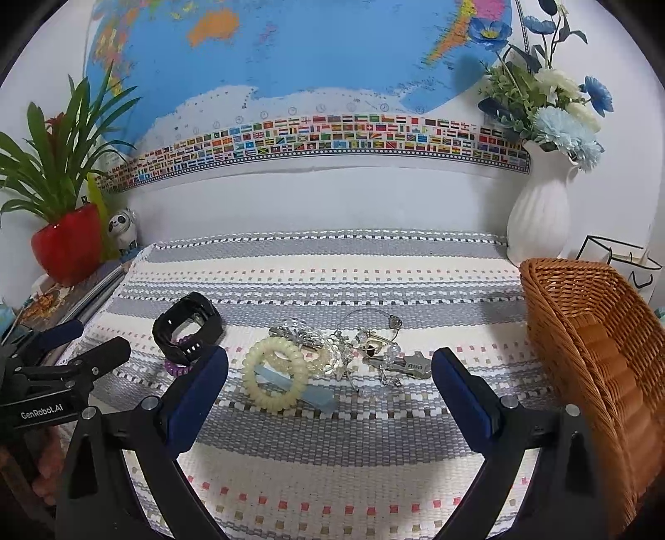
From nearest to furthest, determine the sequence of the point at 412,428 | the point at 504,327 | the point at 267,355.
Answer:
1. the point at 412,428
2. the point at 267,355
3. the point at 504,327

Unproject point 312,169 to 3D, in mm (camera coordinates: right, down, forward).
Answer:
(-28, -156, 349)

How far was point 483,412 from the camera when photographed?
2.42 inches

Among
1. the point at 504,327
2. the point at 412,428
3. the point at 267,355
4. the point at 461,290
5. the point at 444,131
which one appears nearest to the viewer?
the point at 412,428

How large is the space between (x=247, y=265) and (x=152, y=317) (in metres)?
0.14

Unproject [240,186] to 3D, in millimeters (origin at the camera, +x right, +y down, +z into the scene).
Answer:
(-145, -143, 372)

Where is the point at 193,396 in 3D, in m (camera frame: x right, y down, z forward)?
(-0.048, 0.042, 0.073)

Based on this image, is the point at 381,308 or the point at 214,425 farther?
the point at 381,308

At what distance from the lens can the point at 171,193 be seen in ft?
1.28

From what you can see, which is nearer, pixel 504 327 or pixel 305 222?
pixel 504 327

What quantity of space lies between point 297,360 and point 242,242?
24.9 cm

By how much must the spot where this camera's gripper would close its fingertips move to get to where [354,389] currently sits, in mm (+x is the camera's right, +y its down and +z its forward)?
(16, 47, 48)

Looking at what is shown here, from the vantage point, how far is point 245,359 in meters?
0.18

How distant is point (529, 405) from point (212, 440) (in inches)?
9.47

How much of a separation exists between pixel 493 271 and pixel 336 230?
22.9 cm

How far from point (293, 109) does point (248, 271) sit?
0.24m

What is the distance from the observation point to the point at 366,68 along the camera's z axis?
0.26 metres

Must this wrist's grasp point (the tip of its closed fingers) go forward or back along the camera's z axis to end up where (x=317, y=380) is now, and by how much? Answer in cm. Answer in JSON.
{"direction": "forward", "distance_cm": 5.7}

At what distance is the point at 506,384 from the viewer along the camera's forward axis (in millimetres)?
157

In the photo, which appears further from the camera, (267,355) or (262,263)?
(262,263)

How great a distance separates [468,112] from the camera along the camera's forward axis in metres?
0.27

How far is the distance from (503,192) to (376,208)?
8.35 inches

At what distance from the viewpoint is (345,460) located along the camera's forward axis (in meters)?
0.13

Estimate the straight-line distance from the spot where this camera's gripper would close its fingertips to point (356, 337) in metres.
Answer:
0.09

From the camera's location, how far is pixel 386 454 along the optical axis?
131 mm

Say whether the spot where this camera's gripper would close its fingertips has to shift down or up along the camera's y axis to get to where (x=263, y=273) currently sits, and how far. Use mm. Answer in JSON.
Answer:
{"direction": "up", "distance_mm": 39}

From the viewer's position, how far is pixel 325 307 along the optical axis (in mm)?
259
